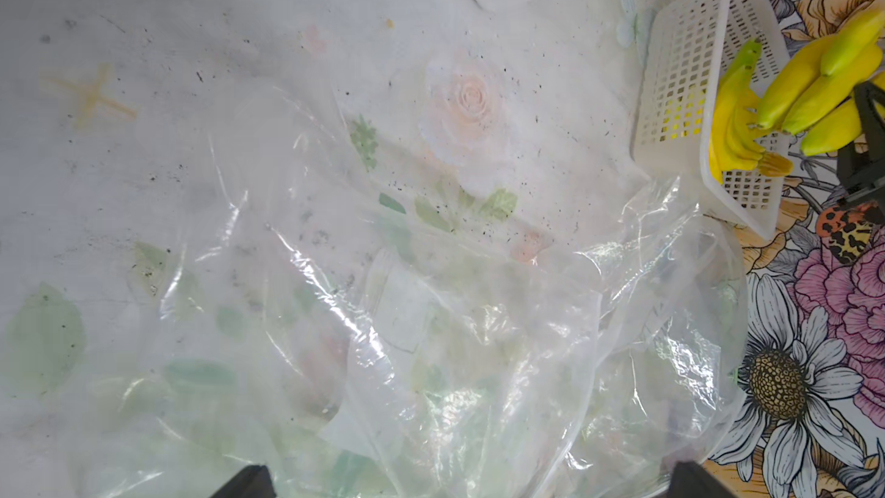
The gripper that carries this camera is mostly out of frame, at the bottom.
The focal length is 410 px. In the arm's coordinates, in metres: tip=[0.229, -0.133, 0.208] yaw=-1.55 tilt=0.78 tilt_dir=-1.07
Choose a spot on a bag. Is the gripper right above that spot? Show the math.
Bag: pixel (460, 334)
Where the gripper would land: (251, 310)
Gap right in the image ~ 0.164 m
Gap up in the image ~ -0.051 m
Image right, in the arm's axes = (cos(yaw), sin(yaw)) = (cos(-1.55), sin(-1.55)) = (0.021, -1.000)
Image up, in the arm's axes = (-sin(yaw), cos(yaw)) = (1.000, 0.021)
Move = gap right * image right + gap up * image up = 0.164 * (0.021, -1.000) + (-0.051) * (1.000, 0.021) = (-0.048, -0.165) m
Target = tip + move = (0.229, -0.133) + (-0.048, -0.165) = (0.181, -0.298) m
Length of the move = sqrt((-0.048)**2 + (-0.165)**2) = 0.172 m
Lined up (within 0.02 m)? 0.172 >= 0.02, so no
